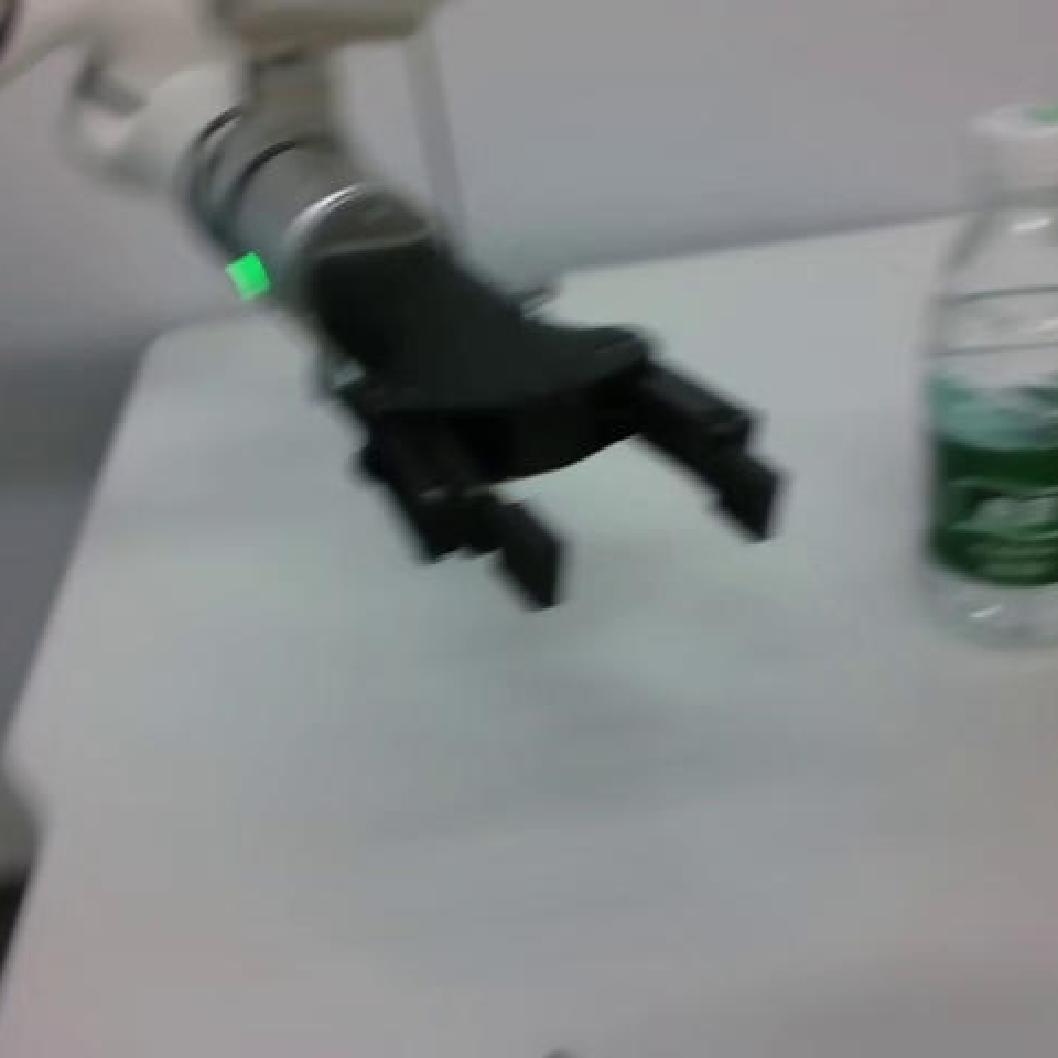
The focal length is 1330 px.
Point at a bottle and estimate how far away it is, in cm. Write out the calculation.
Position in the image: (1015, 397)
Edge pixels: (996, 641), (1043, 109)
Size in the image = √((1043 - 996)² + (641 - 109)²) = 534 px
True size ≈ 17.4 cm
Depth = focal length × true size / size in the image = 1330 × 17.4 / 534 = 43.3 cm
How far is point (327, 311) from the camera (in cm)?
39.7
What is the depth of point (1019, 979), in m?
0.350
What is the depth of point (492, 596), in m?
0.524
